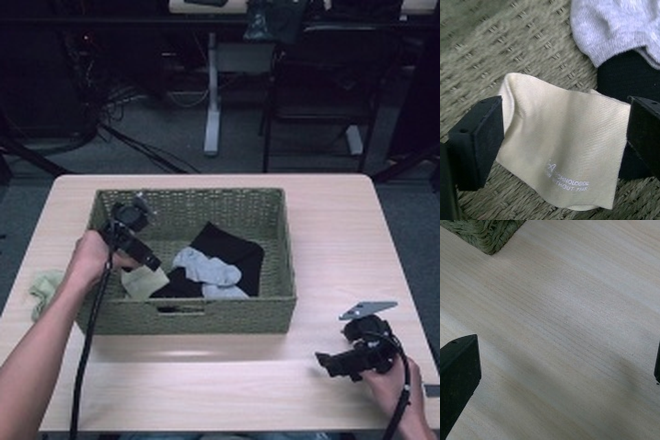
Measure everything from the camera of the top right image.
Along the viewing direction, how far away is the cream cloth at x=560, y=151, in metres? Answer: 0.141 m
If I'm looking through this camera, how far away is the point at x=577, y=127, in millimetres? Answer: 133 mm
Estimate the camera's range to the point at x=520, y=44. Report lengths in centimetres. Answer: 15.9 cm
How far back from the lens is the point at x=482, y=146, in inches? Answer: 3.0 in
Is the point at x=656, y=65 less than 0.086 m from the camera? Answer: No
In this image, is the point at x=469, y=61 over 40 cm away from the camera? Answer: No
